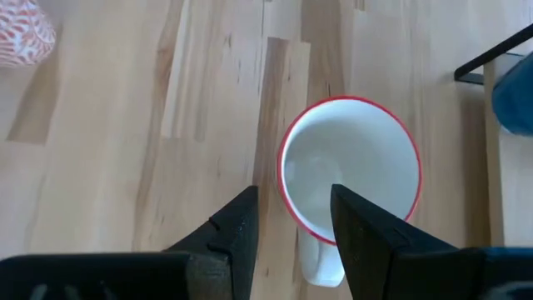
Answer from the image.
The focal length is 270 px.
1. Measuring distance in pixels from the image's bottom edge, which of the red-rimmed white mug @ (348, 147) or the orange-patterned mug @ (27, 29) is closer?
A) the orange-patterned mug
B) the red-rimmed white mug
B)
2. If the photo were rotated 180 degrees, would the orange-patterned mug @ (27, 29) be to the left or right of the red-rimmed white mug @ (348, 147)?
A) right
B) left
A)
3. Sweeping the red-rimmed white mug @ (348, 147) closer to the orange-patterned mug @ (27, 29): fingers go on which side of the red-rimmed white mug @ (348, 147), left or right, in the camera view?
A) left
B) right
B)
